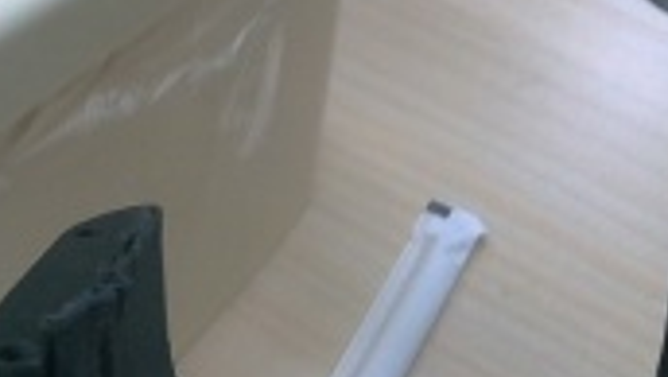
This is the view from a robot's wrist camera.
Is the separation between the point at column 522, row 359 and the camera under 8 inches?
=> No.
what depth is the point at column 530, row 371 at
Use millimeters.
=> Estimated at 252 millimeters.
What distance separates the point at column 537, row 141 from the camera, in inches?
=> Looks like 12.2 inches.
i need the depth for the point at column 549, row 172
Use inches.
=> Its depth is about 11.9 inches.
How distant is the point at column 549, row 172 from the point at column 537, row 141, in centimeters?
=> About 1.5 centimeters, straight-line.
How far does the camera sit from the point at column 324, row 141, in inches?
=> Roughly 11.9 inches.
